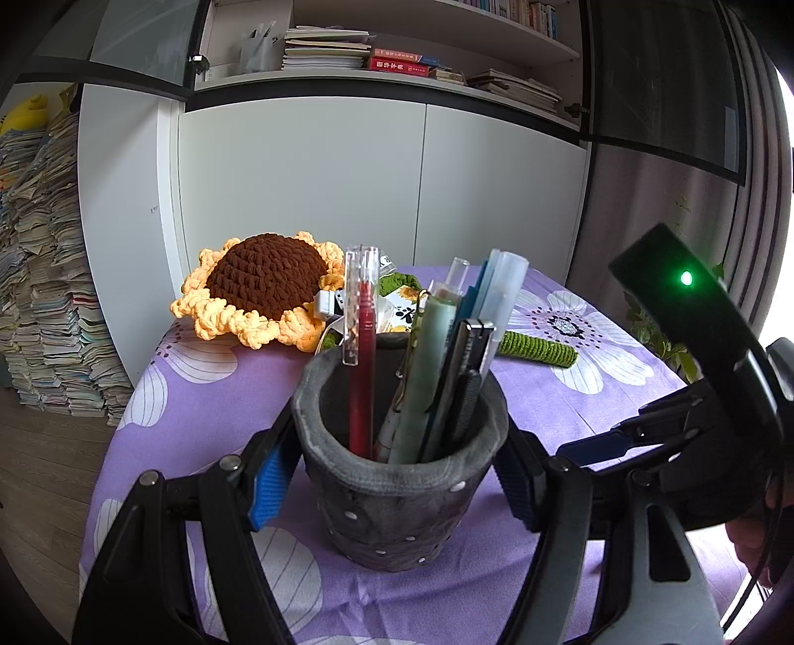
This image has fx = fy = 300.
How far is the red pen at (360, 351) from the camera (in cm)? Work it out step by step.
Real span: about 1.1 cm
Endpoints: (342, 351), (375, 352)
Span in pixels = sqrt((375 - 342)^2 + (352 - 351)^2) = 33 px
Distance = focal length * real span / span in pixels = 300 * 1.1 / 33 = 10.0 cm
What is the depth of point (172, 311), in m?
0.231
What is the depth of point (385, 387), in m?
0.121
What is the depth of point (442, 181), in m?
0.618
